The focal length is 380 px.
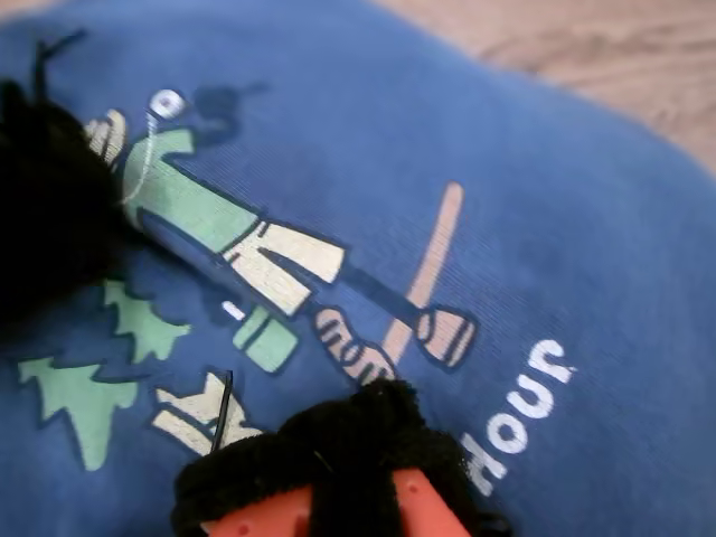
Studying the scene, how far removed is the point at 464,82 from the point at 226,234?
0.374 ft

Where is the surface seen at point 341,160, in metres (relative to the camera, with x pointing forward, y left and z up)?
(0.146, -0.006, 0.041)

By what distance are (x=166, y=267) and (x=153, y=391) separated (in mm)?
45

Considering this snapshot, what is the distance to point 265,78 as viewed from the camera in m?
0.156

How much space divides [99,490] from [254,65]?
0.165 metres

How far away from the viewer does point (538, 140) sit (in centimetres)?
14.3

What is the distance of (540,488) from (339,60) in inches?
6.64

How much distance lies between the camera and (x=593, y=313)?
12.6cm

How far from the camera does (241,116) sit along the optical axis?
0.498ft

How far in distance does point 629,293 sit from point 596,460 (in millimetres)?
54

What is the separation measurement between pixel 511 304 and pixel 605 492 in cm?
6.1

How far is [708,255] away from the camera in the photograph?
0.124m

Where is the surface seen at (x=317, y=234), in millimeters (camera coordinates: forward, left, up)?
(139, 3, 12)

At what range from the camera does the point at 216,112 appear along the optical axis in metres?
0.153

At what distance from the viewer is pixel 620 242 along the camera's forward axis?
0.130 meters

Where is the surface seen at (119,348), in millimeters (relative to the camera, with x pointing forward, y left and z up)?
(139, 75, -29)

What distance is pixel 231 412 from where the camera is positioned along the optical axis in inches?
4.82

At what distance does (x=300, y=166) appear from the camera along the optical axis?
0.480ft
